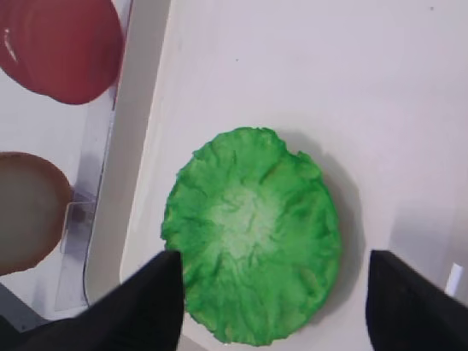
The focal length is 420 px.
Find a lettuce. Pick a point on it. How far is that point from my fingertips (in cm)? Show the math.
Where the fingertips would meet: at (274, 277), depth: about 12.2 cm
Lettuce: at (252, 235), depth: about 22.5 cm
Forward = object depth - fingertip depth = 22.5 - 12.2 = 10.3 cm
Right of the fingertips: about -1.2 cm
Down from the fingertips: about -0.2 cm
Total distance = sqrt(forward^2 + right^2 + down^2) = sqrt(10.3^2 + (-1.2)^2 + (-0.2)^2) = 10.4 cm
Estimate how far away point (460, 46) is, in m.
0.20
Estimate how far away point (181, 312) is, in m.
0.12
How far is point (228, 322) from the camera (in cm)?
22.4
